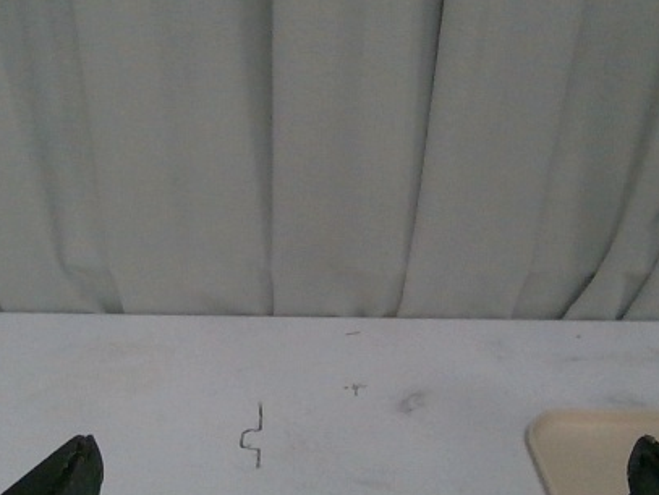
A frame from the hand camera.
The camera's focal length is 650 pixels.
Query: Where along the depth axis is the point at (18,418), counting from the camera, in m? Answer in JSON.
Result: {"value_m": 0.476}
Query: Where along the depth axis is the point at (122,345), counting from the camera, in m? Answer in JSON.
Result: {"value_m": 0.568}
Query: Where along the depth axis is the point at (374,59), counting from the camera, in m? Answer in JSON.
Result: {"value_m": 0.477}
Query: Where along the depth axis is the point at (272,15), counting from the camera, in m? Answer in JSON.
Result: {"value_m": 0.460}
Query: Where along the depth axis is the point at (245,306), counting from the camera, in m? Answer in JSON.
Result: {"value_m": 0.602}
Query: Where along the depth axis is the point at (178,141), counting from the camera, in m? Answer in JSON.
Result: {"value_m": 0.502}
